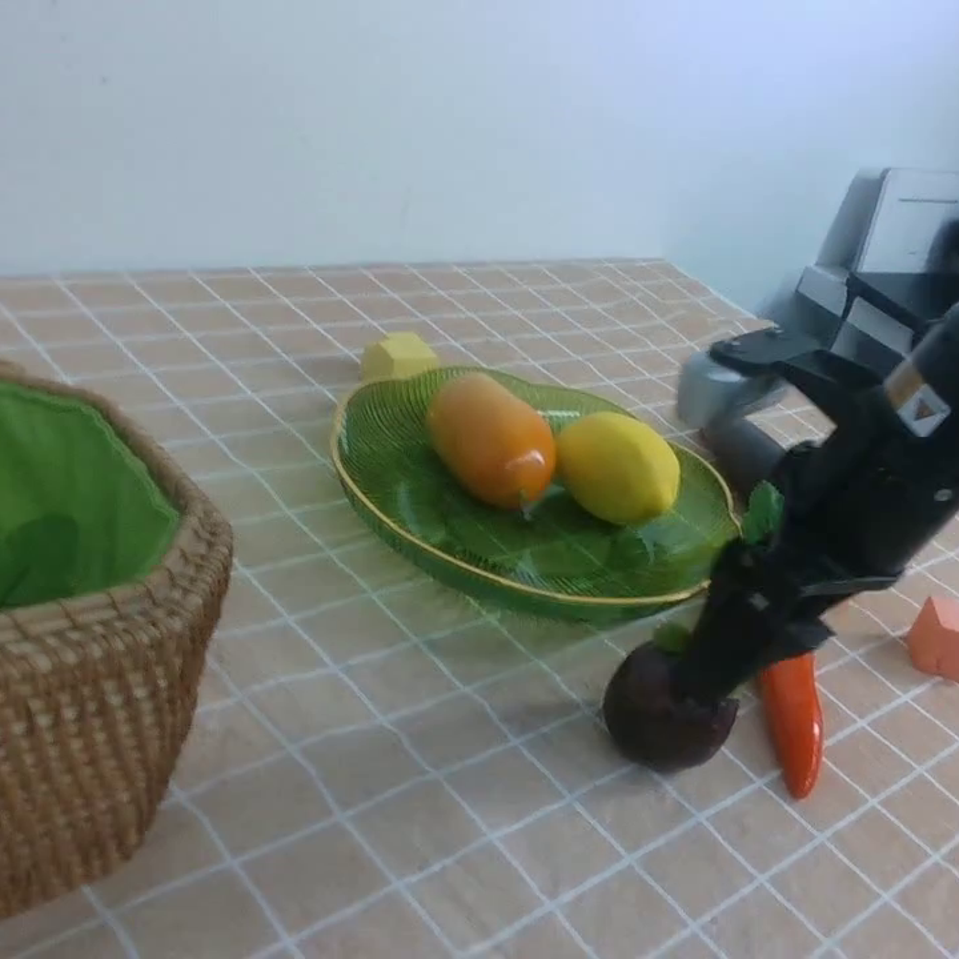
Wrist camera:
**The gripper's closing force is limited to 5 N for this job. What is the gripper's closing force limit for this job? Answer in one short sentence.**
The closing force limit is 5 N.

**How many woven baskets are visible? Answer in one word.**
One

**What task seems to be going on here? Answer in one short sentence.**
A robotic gripper seems to be picking up or placing a dark, round play fruit or vegetable on the table.

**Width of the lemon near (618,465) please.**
I'd say 7.5 cm.

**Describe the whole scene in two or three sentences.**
A black robotic gripper reaches over a table covered with a beige cloth with a white grid pattern, touching a dark round item. A green dish with a gold rim holds an orange, oval item and a lemon, and a woven basket with a green lining stands on the left. A red carrot- or pepper-shaped item and small blocks lie nearby, with a pale wall behind.

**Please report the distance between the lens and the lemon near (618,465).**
Looks like 70.1 cm.

